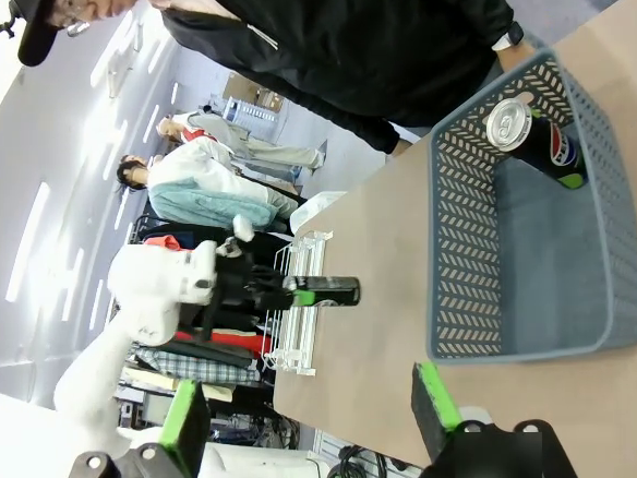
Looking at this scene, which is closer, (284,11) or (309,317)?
(284,11)

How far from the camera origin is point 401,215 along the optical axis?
789 mm

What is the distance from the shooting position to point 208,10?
56.2cm

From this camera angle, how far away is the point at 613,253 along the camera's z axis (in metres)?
0.26

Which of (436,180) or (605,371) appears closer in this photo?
(605,371)

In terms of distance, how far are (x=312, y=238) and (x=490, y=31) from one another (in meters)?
0.80

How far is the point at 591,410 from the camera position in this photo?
1.046 ft

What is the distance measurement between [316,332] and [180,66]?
5.02 meters

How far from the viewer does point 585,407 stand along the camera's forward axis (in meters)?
0.33

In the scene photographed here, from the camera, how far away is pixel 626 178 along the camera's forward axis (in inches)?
13.15

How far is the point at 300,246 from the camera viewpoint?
4.270 ft

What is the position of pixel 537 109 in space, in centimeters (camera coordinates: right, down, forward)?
(27.8, -16.5, 43.1)

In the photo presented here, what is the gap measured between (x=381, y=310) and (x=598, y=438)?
1.650 ft

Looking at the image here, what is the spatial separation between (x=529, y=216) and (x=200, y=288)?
0.48 metres

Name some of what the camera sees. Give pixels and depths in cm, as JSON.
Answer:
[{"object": "basket", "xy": [465, 247], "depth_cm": 47.9}]

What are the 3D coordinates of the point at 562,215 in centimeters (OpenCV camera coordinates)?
(30.4, -3.0, 42.8)

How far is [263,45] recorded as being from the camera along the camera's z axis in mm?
608

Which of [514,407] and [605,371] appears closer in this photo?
[605,371]
